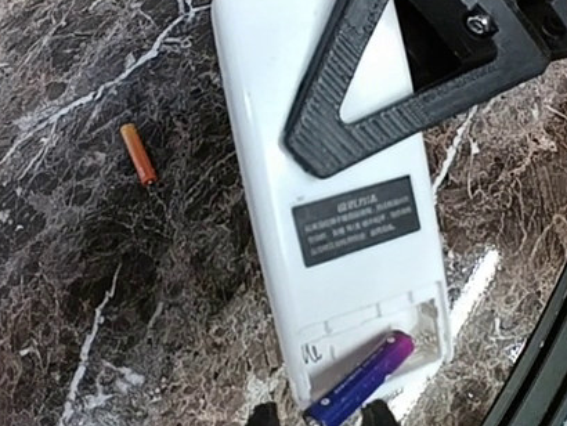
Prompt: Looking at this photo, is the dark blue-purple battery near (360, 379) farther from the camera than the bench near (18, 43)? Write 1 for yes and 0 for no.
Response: 0

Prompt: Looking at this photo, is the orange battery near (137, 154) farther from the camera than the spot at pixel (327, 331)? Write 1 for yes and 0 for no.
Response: 1

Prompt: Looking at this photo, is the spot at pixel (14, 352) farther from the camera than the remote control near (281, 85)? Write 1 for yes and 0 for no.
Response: 1

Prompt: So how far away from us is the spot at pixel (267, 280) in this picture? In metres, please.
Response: 0.127

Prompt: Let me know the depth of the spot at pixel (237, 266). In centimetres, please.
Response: 28.5

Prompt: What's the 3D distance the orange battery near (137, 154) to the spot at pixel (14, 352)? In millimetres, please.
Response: 154

